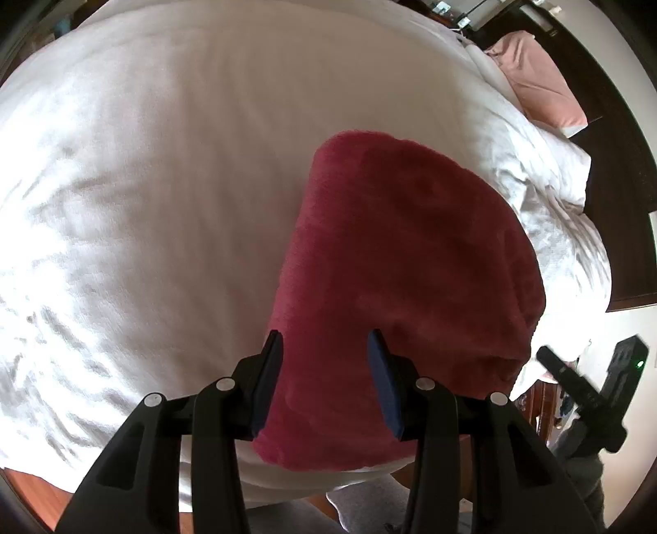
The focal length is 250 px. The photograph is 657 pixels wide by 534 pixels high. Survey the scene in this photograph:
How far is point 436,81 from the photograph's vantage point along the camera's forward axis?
0.976 feet

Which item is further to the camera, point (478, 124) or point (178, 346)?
point (478, 124)

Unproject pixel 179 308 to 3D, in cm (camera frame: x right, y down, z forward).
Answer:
(-11.7, 2.9, 17.6)

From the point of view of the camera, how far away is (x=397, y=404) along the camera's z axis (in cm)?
7.4

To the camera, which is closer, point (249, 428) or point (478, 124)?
point (249, 428)

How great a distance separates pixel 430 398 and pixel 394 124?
0.289 m

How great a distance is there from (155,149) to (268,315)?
0.183m

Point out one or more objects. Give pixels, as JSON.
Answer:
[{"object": "red pants", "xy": [403, 255]}]

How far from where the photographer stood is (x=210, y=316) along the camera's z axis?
0.184 meters

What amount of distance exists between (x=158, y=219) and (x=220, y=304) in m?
0.090

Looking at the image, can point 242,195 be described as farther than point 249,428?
Yes

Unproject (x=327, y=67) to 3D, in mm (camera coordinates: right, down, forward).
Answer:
(0, -237, 222)

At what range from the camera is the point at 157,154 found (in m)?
0.170

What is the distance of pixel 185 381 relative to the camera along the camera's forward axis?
0.171 m

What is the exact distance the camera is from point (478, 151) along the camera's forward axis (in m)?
0.323

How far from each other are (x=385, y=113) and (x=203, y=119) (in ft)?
0.658

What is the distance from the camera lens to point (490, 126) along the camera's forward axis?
34.7 cm

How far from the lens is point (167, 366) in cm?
16.8
